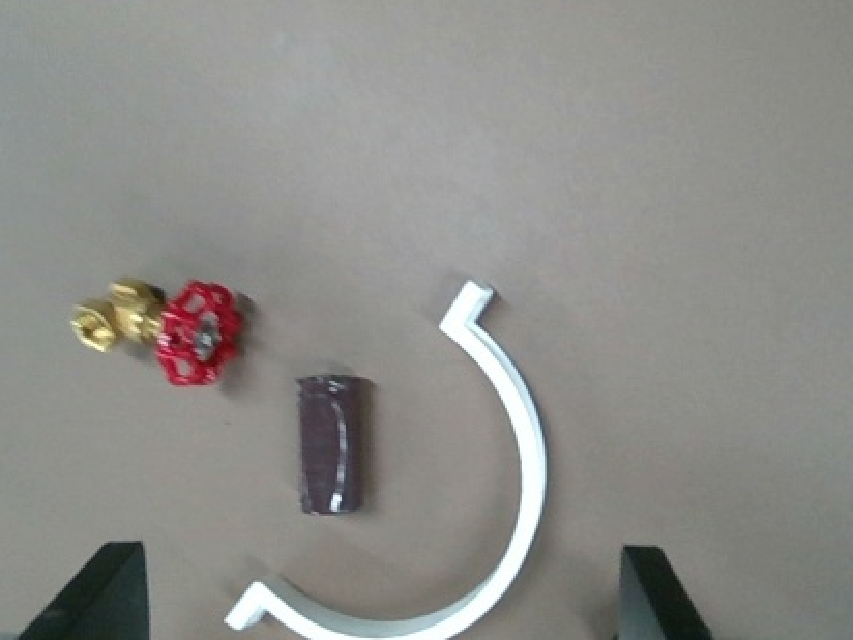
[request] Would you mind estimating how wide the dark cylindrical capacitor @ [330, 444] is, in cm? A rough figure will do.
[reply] 3 cm.
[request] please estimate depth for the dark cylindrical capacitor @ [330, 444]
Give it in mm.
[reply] 367 mm.
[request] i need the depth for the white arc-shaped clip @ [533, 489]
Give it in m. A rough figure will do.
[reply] 0.35 m.
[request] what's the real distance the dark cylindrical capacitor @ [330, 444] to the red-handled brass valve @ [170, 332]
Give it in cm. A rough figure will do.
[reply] 9 cm.
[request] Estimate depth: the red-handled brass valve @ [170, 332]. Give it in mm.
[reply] 364 mm.
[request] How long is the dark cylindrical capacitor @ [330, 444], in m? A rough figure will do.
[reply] 0.06 m.
